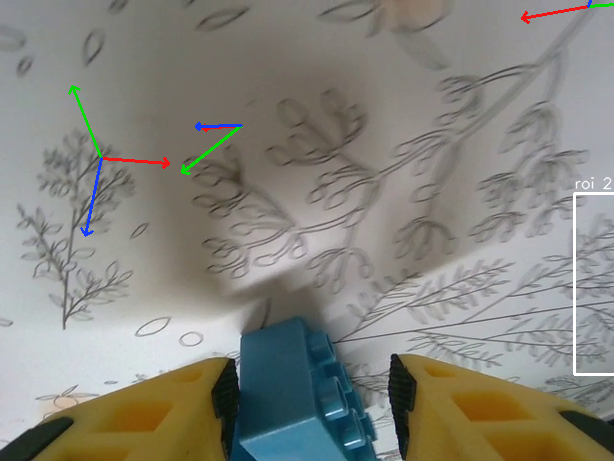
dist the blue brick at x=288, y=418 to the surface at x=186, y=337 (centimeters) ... 3.9
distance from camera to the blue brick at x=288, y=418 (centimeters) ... 8.7
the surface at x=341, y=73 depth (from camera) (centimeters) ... 7.5
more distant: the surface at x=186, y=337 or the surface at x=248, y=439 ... surface at x=186, y=337
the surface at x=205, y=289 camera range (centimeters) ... 9.9
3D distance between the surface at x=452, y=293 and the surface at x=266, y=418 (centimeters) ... 6.3
